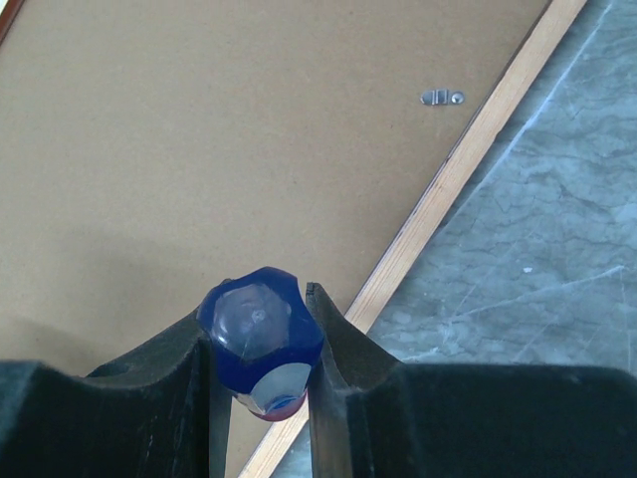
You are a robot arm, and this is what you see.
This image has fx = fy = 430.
Is the point at (9, 96) set back farther from the camera than the point at (626, 219)? Return JSON. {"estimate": true}
Can you measure the point at (457, 78) to the point at (297, 235) in centimeters? Round it. Return JSON. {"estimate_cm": 12}
Tell me how far it is between the point at (346, 177) and the point at (285, 122). Measure in centimeters. Round it. Return JSON. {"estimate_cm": 5}
How far back from the lens is the point at (457, 78) in centimeters? Round it. Return JSON. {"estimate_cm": 24}
From where this photo was taken, how far away is the point at (346, 177) in centimeters? Round it. Return JSON. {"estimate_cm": 25}
What distance is the point at (297, 235) from the camera at in centimeters? Round it. Return JSON. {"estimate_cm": 25}
I want to know how far the point at (96, 183) is from the camera. Measure in centimeters. Round it. Return JSON. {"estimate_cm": 27}
